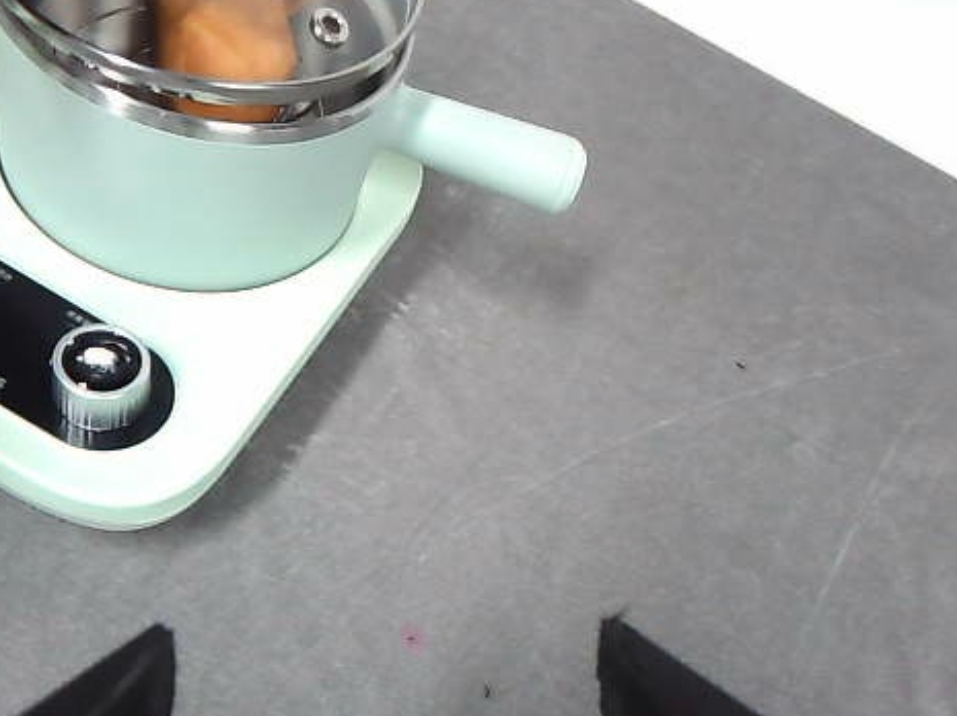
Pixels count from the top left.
left/right shift for the orange-brown potato	5.8 cm left.
end effector tip to the steamer distance	23.8 cm.
Image-frame vertical shift to point the fingers at the orange-brown potato	Up.
